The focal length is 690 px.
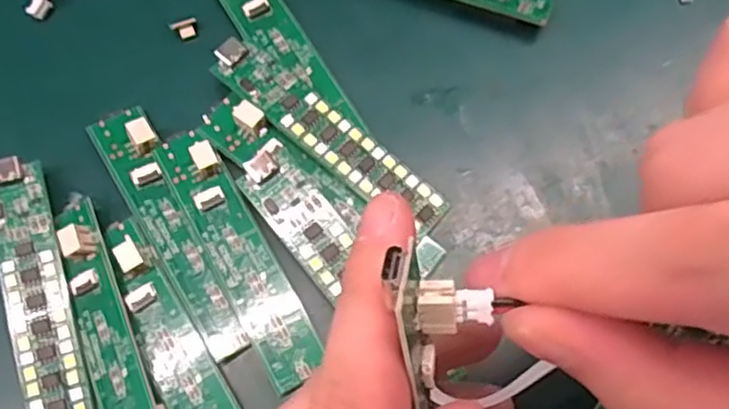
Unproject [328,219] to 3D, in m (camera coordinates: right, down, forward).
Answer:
(-0.011, 0.004, 0.202)

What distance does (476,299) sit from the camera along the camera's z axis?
0.398 ft

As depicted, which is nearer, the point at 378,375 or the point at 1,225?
the point at 378,375

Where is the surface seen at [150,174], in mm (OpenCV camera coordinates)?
(-65, -9, 209)

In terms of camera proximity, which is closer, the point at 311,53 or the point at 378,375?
the point at 378,375

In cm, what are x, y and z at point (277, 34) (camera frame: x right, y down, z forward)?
(-2.8, -5.5, 22.4)

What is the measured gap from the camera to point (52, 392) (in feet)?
0.627

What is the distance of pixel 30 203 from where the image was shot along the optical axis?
0.204 meters

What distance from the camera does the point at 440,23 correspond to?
22.5 centimetres

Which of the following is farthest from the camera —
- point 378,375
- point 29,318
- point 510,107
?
point 510,107

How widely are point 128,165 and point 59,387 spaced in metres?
0.066

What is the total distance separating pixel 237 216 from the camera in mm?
206

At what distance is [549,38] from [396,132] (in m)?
0.058

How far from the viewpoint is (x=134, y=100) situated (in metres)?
0.220

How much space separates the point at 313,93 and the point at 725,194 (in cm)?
13.6

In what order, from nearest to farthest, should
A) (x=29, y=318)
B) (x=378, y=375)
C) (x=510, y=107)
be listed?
1. (x=378, y=375)
2. (x=29, y=318)
3. (x=510, y=107)

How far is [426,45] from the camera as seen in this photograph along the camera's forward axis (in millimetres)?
224

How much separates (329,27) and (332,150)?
0.153 feet

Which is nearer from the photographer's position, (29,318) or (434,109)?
(29,318)

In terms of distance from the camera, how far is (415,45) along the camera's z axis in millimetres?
224

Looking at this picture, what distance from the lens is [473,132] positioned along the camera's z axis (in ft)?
0.707

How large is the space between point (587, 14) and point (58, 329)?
0.188 metres

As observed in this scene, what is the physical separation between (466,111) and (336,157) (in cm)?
4.4
